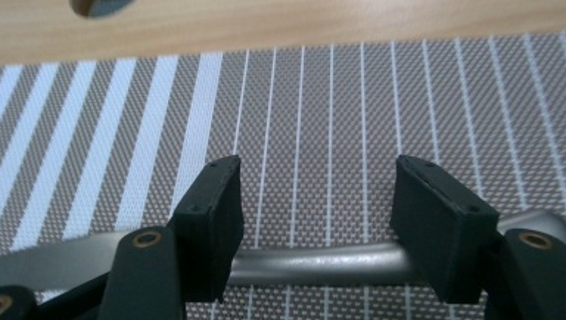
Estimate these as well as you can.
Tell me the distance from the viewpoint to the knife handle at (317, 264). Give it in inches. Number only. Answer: 4.1
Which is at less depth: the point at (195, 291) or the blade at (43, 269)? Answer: point at (195, 291)
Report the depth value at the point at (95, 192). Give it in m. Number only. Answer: 0.136
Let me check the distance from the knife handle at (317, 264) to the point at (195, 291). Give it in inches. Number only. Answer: 1.8
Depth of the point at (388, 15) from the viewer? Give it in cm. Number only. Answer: 14.0
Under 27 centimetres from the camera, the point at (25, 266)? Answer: Yep
